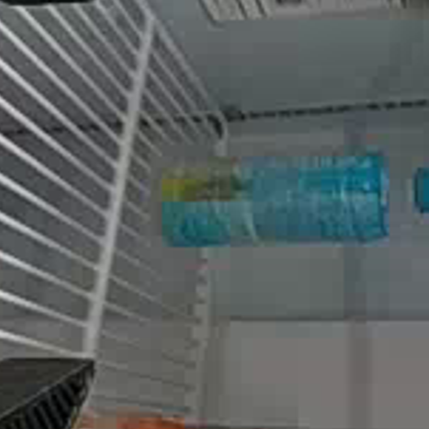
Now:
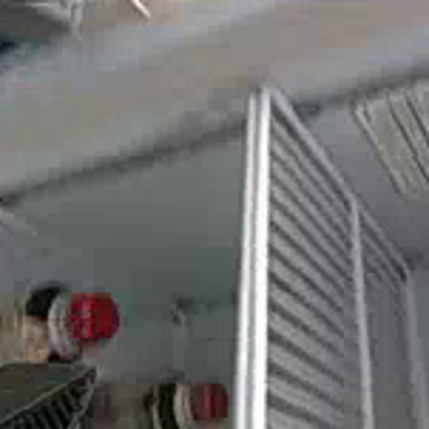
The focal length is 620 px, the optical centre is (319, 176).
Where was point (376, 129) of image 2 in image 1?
out of view
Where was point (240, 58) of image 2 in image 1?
out of view
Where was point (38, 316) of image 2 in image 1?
out of view
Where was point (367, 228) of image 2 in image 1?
[168, 56]
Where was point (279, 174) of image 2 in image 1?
out of view
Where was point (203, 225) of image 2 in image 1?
out of view
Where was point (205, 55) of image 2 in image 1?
out of view
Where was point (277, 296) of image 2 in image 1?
out of view
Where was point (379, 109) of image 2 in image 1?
out of view
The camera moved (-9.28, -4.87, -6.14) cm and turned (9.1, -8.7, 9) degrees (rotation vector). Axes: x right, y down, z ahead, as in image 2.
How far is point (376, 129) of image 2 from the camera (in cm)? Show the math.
Same point in image 1: out of view, so can't triangulate
Depth ≈ 46.4 cm
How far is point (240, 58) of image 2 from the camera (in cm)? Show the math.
Same point in image 1: out of view, so can't triangulate
Depth ≈ 39.9 cm
